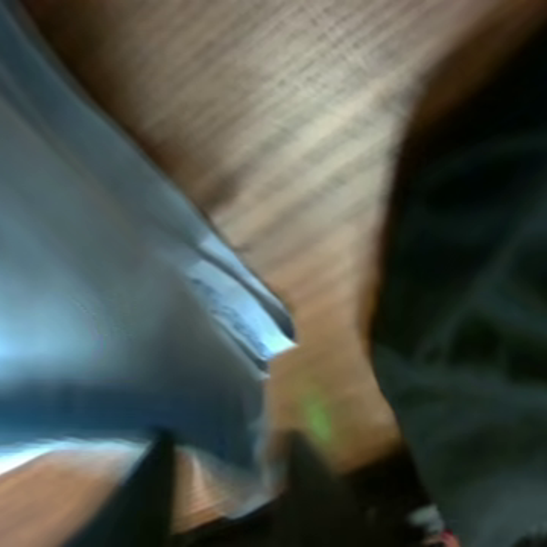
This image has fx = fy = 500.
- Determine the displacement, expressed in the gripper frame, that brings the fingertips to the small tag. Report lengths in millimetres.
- right by 0 millimetres; up by 2 millimetres; forward by 56 millimetres
